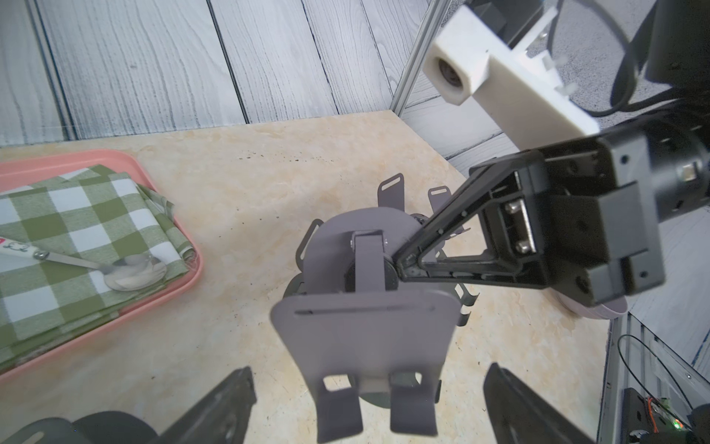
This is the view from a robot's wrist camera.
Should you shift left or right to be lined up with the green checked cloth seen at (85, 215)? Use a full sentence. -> With the gripper as reference, the green checked cloth seen at (85, 215) sits to the left.
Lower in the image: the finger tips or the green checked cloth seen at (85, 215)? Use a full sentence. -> The finger tips are lower in the image.
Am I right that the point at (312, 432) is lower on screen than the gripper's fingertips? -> Yes.
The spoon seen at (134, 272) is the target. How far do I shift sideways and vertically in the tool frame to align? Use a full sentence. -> In the end effector's frame, pointing the fingers straight at the spoon seen at (134, 272) calls for a shift of 21.8 cm to the left and 4.7 cm down.
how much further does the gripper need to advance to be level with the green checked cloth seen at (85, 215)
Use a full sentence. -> To be level with the green checked cloth seen at (85, 215), the gripper must still advance 17.1 cm.
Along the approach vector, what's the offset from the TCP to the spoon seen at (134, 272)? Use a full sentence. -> To be level with the spoon seen at (134, 272), the gripper must still advance 13.3 cm.
